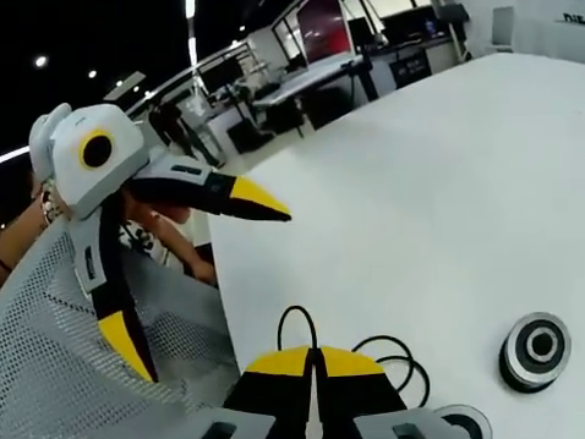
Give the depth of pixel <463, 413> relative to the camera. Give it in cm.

7.4 cm.

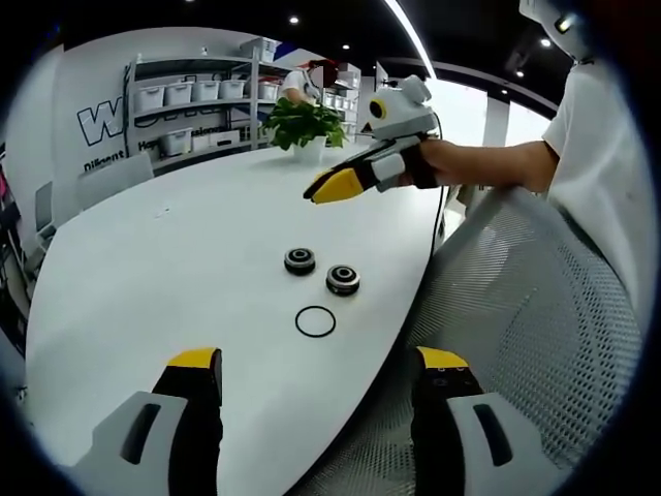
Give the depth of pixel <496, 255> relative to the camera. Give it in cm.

20.6 cm.

